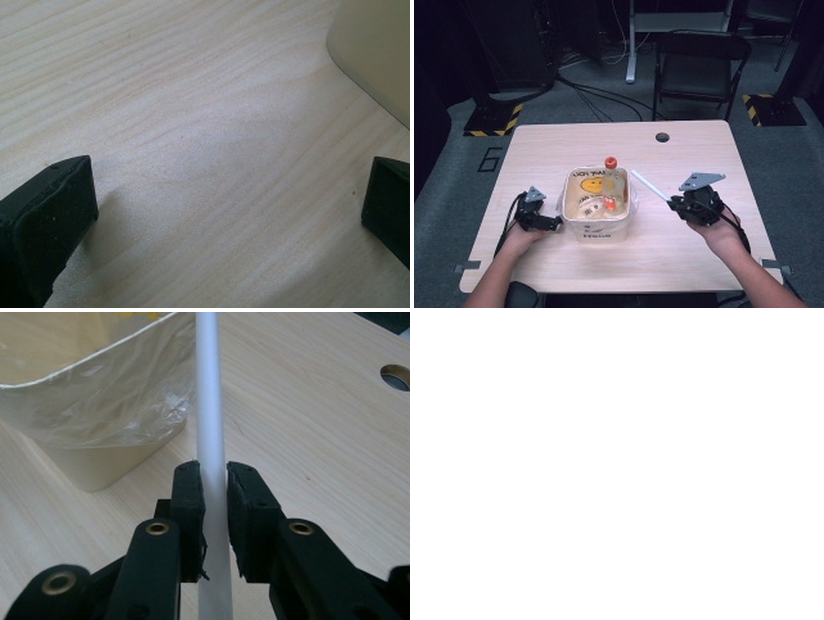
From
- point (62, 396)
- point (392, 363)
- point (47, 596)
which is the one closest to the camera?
point (47, 596)

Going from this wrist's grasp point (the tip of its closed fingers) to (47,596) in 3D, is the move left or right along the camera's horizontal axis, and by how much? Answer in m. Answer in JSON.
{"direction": "left", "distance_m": 0.033}

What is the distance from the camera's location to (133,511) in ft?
0.834

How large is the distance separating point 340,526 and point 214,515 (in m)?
0.212

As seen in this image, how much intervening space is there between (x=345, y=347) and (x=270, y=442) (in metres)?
0.210

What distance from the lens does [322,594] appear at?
5.2cm

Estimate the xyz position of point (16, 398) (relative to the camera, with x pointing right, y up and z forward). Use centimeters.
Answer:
(-9.5, 3.4, 13.4)

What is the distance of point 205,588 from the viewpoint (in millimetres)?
88

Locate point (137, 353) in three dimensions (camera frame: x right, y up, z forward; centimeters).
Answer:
(-4.1, 6.7, 16.5)

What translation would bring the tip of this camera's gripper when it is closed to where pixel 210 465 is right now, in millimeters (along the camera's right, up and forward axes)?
(0, 7, -10)

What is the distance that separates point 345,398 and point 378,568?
0.199 m

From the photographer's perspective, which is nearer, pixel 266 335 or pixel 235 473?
pixel 235 473

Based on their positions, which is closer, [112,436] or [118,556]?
[112,436]

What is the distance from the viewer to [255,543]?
0.078 metres

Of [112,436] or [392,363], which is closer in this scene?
[112,436]

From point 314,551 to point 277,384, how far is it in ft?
1.044

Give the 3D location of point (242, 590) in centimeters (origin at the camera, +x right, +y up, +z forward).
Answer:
(3.1, -10.1, 23.0)

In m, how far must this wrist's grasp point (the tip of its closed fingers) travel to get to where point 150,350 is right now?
0.104

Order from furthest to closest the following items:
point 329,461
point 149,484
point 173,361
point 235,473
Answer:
point 329,461 → point 149,484 → point 173,361 → point 235,473

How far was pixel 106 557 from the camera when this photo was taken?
0.231 meters

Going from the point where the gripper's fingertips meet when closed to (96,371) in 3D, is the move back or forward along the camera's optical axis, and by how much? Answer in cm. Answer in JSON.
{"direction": "forward", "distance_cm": 3.7}

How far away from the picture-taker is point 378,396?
1.165 feet

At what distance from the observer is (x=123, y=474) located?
0.264 m

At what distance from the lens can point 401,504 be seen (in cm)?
28.3

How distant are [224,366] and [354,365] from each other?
0.175 metres

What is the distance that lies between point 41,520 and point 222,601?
21.7 centimetres

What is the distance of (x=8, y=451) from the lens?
0.272 m
